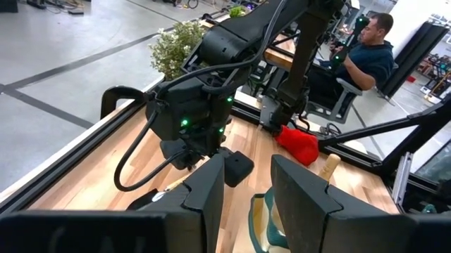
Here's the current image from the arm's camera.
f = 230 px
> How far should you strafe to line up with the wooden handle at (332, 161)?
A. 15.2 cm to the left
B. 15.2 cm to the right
B. 15.2 cm to the right
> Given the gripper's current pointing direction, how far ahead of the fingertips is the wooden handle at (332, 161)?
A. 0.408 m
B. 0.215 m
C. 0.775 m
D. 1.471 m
B. 0.215 m
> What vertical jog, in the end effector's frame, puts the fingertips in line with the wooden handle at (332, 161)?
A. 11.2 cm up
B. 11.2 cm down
B. 11.2 cm down
